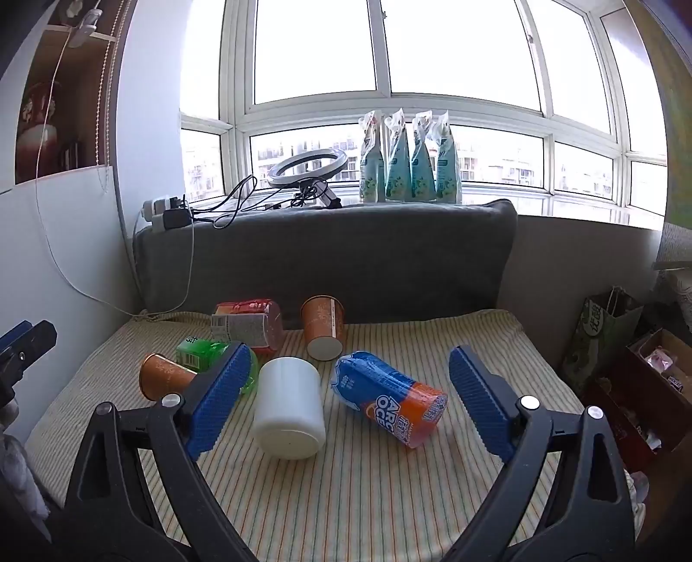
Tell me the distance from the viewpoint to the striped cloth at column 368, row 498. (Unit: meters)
0.177 meters
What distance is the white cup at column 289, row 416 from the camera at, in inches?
8.2 inches
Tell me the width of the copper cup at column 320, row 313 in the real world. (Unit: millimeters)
58 millimeters
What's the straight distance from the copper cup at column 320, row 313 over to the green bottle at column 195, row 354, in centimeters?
19.6 centimeters
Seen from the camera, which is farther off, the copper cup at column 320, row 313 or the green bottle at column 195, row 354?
the copper cup
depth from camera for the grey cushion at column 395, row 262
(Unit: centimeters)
47.0 centimeters
